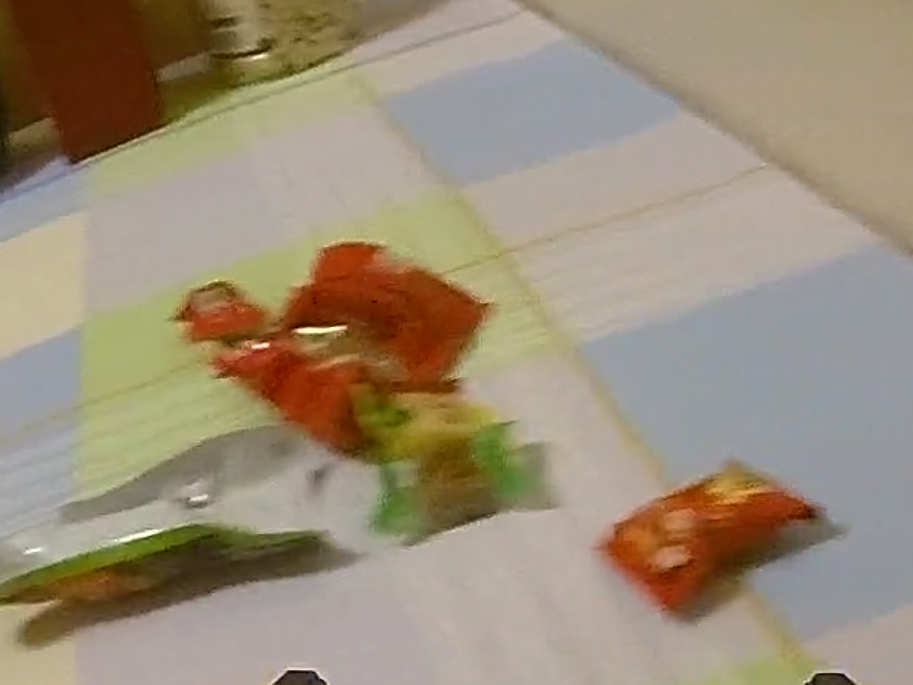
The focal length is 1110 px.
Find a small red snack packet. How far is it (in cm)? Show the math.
Position in the image: (685, 537)
Endpoints: (632, 577), (774, 482)
Size in pixels = √((774 − 632)² + (577 − 482)²) = 171 px
Physical size ≈ 4.2 cm
Distance from the camera = focal length × physical size ÷ size in pixels = 1110 × 4.2 ÷ 171 = 27.3 cm
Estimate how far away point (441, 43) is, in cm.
64.6
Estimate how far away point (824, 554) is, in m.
0.273
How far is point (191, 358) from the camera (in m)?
0.414
